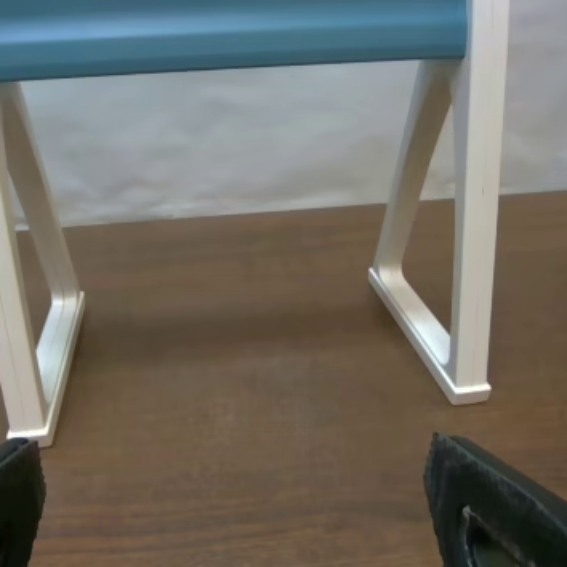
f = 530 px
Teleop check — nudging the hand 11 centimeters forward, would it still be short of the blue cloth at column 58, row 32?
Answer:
yes
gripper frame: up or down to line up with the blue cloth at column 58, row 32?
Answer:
up
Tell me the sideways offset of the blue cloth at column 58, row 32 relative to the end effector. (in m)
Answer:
left 0.097 meters
